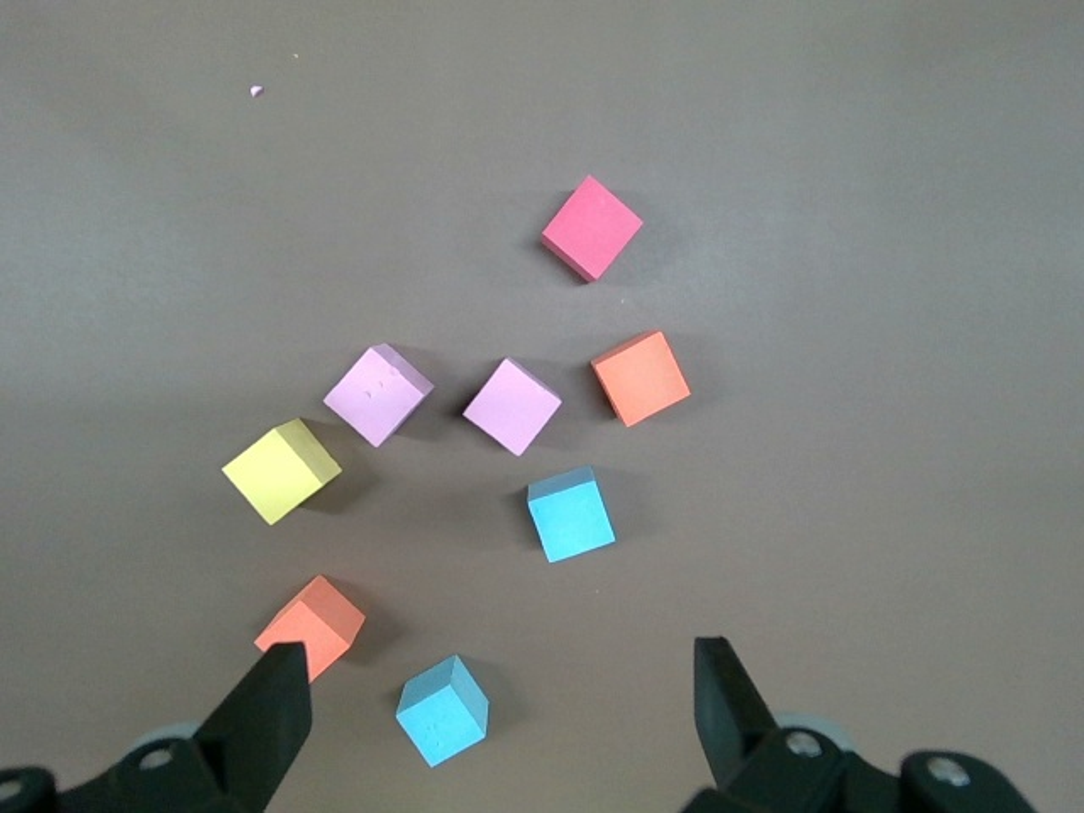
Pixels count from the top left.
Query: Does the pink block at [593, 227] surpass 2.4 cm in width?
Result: Yes.
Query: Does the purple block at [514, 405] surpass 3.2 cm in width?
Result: Yes.
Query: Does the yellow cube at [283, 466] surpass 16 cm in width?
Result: No.
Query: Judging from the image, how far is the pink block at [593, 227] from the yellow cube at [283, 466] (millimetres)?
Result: 325 mm.
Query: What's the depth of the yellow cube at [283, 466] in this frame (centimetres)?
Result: 55 cm.
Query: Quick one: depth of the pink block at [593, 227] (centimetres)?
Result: 53 cm.
